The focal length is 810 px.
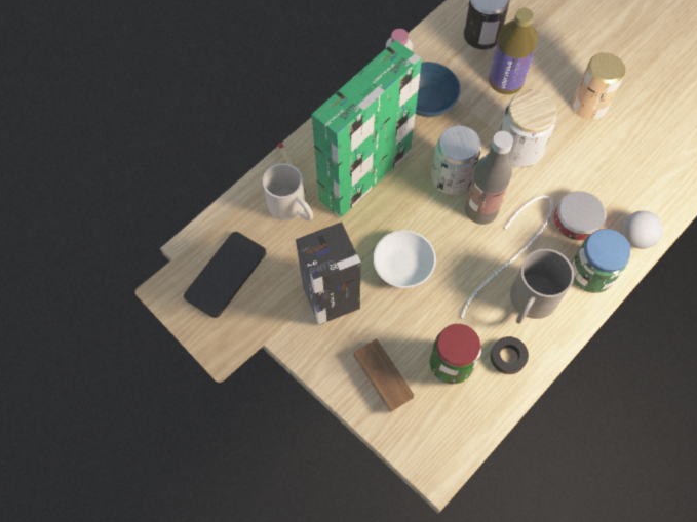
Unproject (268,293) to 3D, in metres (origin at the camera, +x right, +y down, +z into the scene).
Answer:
(-0.135, 0.056, 1.376)

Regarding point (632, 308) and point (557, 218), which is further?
point (632, 308)

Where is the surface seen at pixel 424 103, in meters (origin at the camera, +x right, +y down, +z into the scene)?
(0.143, -0.297, 1.524)

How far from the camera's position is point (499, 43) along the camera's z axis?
56.66 inches

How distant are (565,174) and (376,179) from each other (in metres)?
0.346

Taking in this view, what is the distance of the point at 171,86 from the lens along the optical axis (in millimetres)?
2618

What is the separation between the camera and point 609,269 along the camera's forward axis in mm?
1281

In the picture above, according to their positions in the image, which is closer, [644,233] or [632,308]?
[644,233]

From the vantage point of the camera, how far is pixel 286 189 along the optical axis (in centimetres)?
145.2

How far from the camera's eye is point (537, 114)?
1370 millimetres

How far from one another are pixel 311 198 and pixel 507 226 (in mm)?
350

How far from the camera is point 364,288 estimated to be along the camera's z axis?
1.380 m

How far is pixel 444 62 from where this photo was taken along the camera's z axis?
5.147 feet

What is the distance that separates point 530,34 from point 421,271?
0.455 meters

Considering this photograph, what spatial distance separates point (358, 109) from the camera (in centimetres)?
120.1

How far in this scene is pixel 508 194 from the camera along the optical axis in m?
1.451

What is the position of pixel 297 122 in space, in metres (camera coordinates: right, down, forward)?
(-0.161, -0.436, 2.561)

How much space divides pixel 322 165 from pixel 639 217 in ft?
1.775

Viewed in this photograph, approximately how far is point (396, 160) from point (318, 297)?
348mm

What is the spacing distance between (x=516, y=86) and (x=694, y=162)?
1.161 feet
